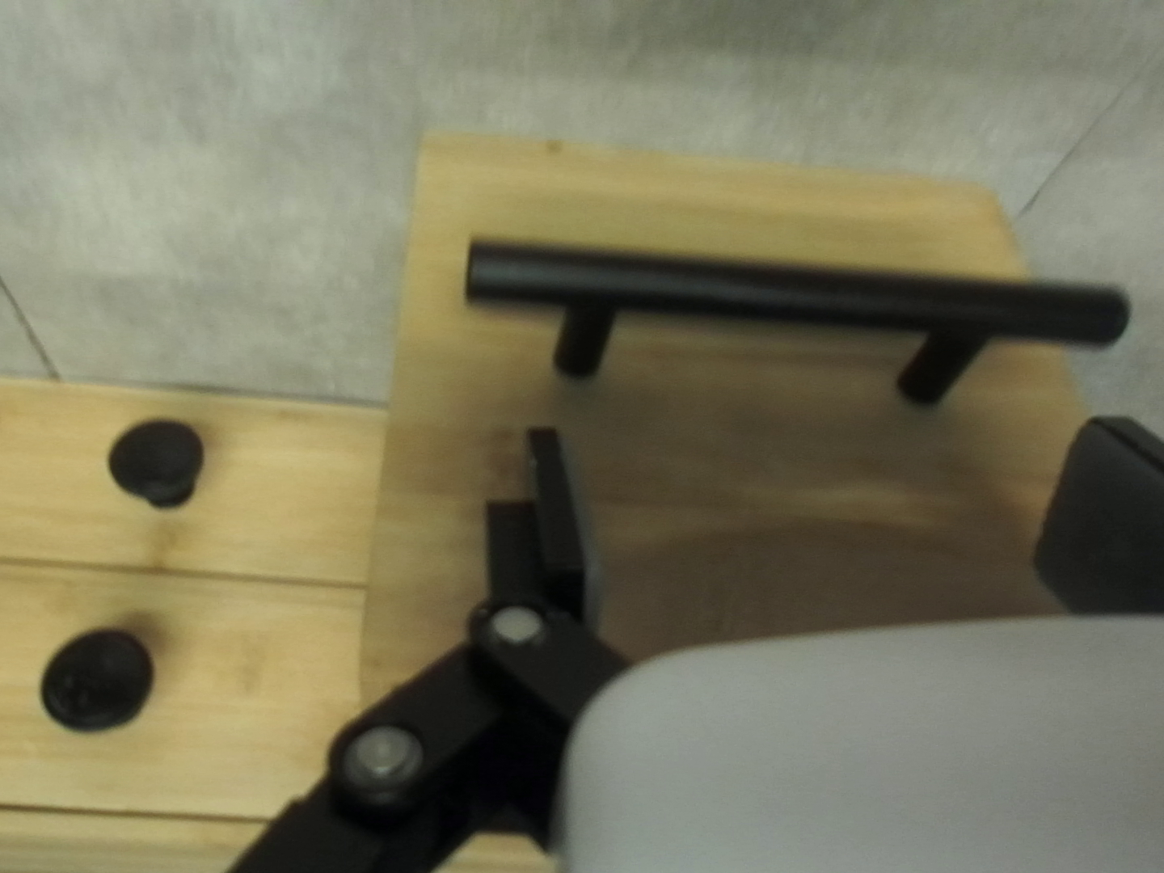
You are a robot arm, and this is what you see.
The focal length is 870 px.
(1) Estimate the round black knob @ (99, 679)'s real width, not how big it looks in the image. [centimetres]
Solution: 3.1
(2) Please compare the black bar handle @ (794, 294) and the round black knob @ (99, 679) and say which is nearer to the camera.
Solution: black bar handle
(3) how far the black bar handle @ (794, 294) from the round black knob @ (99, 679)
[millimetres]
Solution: 219
